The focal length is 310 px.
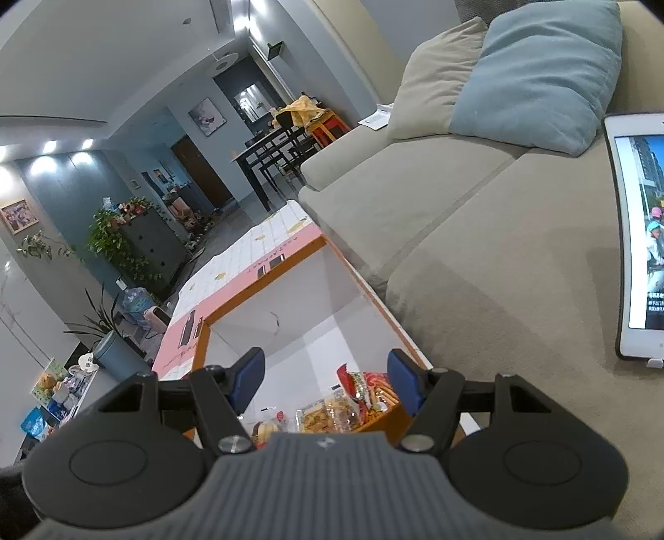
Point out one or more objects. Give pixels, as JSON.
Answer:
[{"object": "tablet", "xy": [639, 232]}]

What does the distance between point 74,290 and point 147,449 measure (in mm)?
2857

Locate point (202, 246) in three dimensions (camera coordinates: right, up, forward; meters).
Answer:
(-1.809, 0.476, 4.205)

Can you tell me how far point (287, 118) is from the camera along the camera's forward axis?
3.061 metres

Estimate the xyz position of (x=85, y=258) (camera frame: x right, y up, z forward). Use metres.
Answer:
(-2.320, 0.201, 2.303)

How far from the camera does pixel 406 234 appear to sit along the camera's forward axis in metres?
0.556

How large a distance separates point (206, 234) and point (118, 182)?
5.694ft

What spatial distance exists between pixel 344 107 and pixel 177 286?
260.7cm

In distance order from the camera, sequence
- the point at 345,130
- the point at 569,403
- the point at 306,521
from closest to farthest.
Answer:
the point at 306,521, the point at 569,403, the point at 345,130

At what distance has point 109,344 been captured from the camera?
1632 mm

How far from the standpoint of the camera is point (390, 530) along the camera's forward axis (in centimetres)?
3.4

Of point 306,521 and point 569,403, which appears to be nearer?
point 306,521

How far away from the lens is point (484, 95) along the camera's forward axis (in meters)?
0.571

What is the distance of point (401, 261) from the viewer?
19.61 inches

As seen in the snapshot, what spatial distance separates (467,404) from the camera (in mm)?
80

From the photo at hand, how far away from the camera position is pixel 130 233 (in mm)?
2881

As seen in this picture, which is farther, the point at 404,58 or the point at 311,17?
the point at 311,17

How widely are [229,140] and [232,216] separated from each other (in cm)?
141.4
